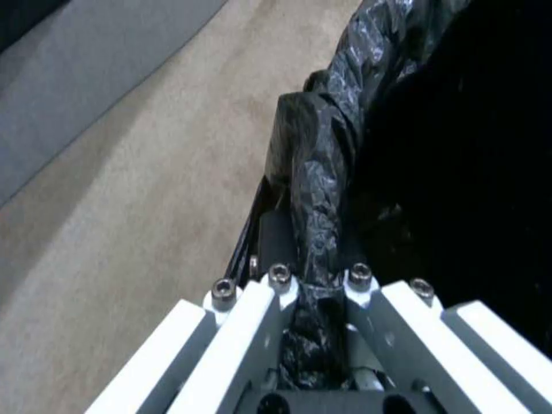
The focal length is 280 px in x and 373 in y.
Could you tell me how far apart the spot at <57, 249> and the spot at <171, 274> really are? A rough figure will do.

19 cm

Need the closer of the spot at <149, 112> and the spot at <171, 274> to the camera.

The spot at <171, 274>

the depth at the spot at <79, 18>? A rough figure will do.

47 cm

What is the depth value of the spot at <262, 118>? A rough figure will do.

64 cm

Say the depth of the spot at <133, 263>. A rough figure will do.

47 cm

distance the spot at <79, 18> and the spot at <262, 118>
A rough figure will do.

36 cm

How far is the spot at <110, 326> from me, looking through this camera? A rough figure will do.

42 cm

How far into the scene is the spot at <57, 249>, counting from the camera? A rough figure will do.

46 cm

